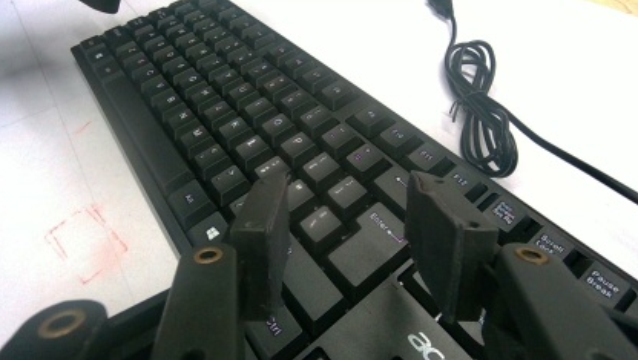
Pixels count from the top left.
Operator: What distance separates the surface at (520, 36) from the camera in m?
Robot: approx. 0.253m
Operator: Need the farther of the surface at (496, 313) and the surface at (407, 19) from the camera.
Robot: the surface at (407, 19)
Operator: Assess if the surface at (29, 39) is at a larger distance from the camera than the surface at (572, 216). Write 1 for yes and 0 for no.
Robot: 1
